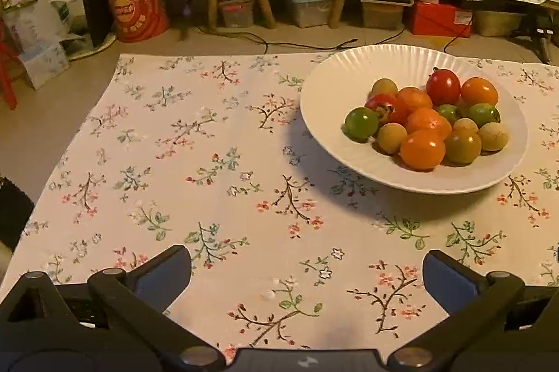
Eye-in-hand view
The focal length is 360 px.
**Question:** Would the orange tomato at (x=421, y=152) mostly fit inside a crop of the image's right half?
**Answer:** yes

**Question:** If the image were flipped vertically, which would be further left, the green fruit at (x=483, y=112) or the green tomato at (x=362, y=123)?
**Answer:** the green tomato

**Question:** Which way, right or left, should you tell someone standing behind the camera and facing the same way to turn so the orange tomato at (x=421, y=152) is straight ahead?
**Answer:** right

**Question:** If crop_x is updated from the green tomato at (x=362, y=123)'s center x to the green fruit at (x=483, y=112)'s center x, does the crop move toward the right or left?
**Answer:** right

